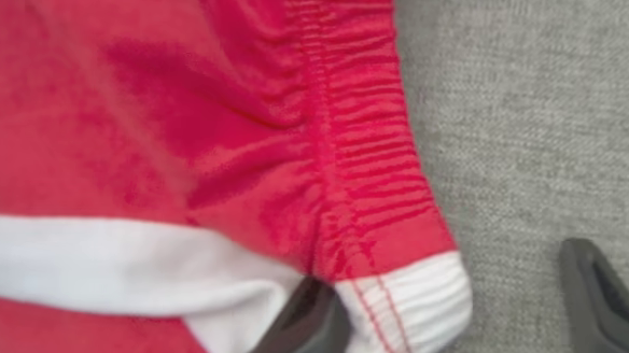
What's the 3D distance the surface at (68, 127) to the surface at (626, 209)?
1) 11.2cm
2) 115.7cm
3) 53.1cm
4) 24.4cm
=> 1
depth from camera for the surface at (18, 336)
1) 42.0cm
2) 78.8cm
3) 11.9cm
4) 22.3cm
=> 3
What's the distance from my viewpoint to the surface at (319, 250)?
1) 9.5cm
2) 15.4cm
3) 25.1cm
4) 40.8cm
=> 1
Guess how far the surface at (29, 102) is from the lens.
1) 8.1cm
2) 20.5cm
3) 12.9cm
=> 3
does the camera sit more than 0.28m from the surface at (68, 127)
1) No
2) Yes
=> 1
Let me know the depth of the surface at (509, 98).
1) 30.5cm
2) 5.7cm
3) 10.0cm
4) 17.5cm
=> 3
